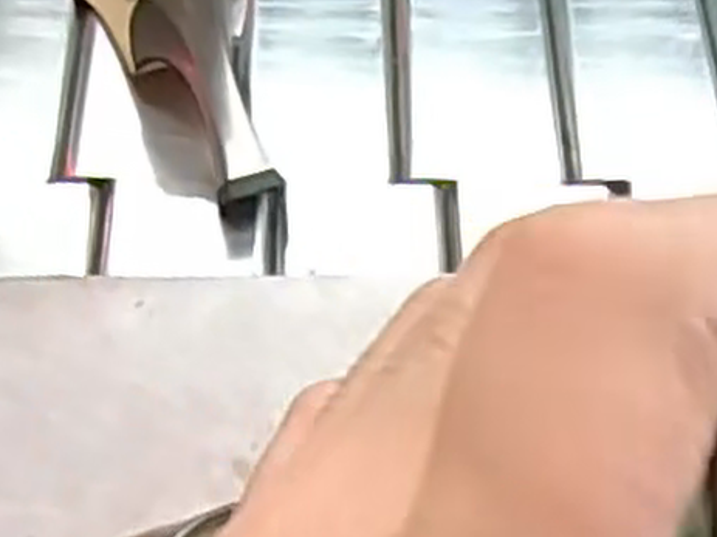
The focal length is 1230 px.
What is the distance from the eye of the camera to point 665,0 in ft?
1.698

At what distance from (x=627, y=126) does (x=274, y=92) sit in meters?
0.137

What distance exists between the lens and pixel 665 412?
0.103 meters

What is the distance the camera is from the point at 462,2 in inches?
20.17

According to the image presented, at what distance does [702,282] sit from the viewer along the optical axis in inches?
4.15

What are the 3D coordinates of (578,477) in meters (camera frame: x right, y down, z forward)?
(0.017, 0.017, 0.101)

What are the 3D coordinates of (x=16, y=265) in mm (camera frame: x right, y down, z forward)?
(-124, -1, 436)

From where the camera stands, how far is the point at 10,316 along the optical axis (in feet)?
1.180

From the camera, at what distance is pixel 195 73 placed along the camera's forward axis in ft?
1.428

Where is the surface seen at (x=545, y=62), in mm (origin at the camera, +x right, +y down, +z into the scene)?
(73, -82, 499)

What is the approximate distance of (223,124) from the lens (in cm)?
43.9

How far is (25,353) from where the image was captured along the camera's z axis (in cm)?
35.4

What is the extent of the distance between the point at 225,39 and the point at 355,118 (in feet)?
0.219

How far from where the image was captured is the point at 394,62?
496 mm
